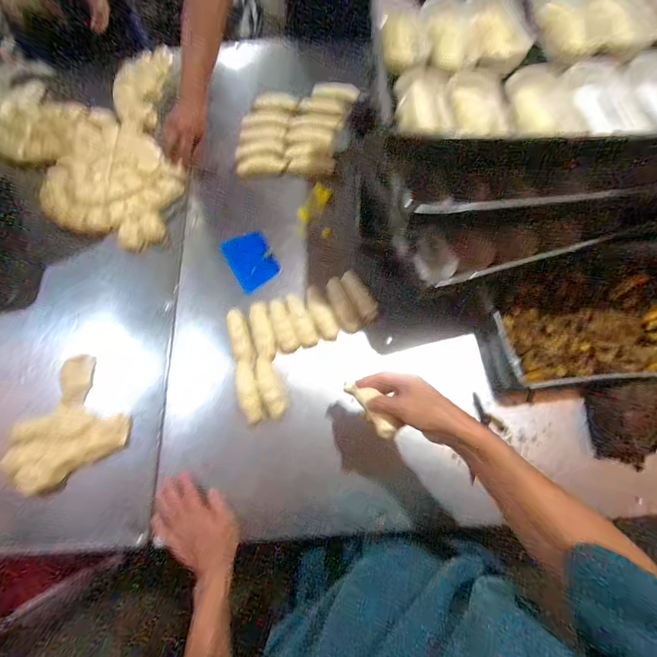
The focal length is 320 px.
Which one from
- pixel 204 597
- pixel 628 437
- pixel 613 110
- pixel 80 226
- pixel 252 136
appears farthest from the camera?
pixel 252 136

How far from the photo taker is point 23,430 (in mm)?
538

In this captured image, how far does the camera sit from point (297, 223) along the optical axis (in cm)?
68.6

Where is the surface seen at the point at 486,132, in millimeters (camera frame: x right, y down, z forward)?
(206, -256, 412)

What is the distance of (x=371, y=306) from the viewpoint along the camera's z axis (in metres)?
0.61

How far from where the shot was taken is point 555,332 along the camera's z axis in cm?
56.7

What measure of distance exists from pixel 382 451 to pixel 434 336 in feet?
0.77

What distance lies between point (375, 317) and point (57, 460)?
60.6cm

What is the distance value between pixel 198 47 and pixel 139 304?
577 mm

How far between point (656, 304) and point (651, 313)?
0.02m

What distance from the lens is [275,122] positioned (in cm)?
76.6

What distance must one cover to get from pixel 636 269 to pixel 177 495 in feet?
2.86

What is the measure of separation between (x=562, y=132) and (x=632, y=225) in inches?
11.31

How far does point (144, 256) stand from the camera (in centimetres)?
70.6

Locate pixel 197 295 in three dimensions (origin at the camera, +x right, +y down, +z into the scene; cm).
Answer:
(-26.6, -6.7, 64.3)

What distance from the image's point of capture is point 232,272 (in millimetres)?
651

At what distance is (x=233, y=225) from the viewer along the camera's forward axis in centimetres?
69.0

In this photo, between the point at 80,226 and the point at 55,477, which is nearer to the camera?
the point at 55,477

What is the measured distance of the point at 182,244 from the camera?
0.69m

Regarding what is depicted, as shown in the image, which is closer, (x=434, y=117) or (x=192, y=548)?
(x=434, y=117)

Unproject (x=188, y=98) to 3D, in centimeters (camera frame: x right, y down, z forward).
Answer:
(-30.8, -50.7, 69.4)

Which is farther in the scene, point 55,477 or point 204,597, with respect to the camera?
point 55,477

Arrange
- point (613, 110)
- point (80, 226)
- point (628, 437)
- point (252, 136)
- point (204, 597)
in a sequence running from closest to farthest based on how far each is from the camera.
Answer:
point (613, 110), point (204, 597), point (628, 437), point (80, 226), point (252, 136)
